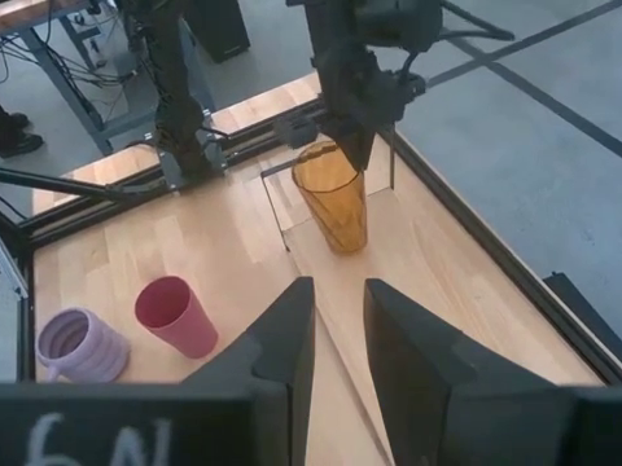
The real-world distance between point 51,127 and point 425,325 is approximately 283 cm.
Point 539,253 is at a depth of 150 cm.
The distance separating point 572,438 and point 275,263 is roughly 68 cm.
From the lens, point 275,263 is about 71 cm away.
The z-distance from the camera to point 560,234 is 153 cm.
